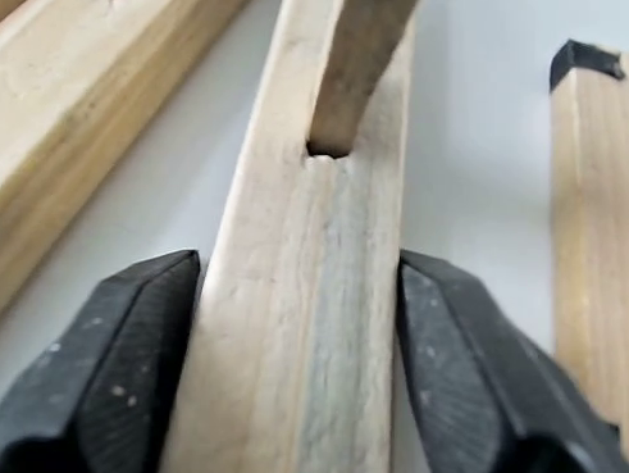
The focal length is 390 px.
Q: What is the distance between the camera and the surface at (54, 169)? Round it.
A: 9 centimeters
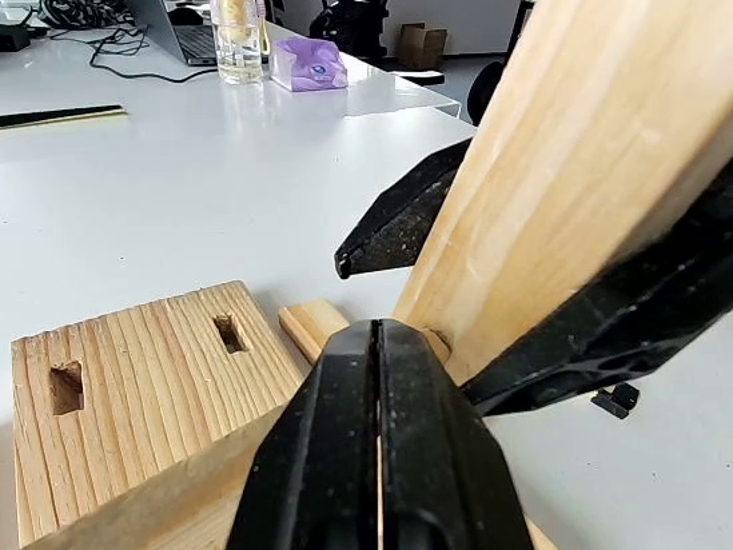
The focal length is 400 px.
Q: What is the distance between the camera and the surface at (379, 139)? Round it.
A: 55 centimeters
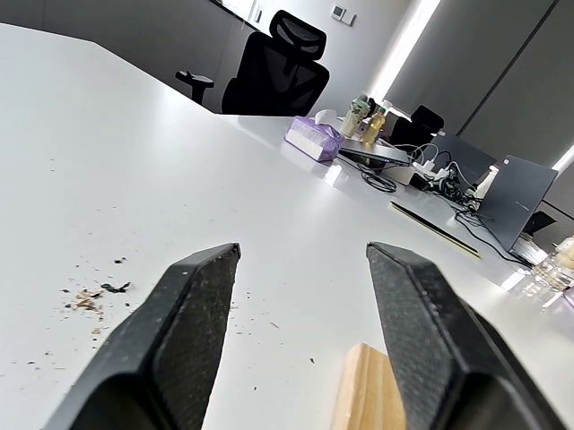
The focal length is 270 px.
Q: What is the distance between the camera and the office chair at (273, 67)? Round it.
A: 152 centimeters
